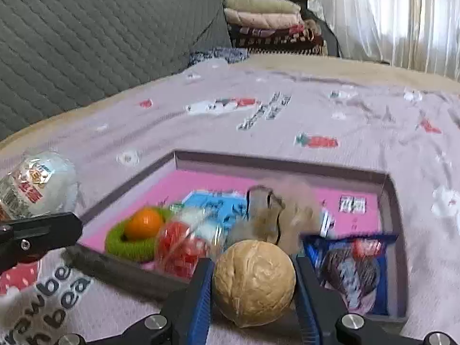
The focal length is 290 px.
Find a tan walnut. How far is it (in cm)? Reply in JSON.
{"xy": [254, 282], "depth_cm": 9.8}
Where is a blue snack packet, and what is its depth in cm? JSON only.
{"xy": [353, 266], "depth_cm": 17.9}
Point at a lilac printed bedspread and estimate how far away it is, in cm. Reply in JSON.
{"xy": [353, 123], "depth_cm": 57.2}
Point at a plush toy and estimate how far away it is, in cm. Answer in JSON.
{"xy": [282, 215], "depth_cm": 20.5}
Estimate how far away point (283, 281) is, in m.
0.10
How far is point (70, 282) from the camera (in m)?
0.22
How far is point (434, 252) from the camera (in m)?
0.25
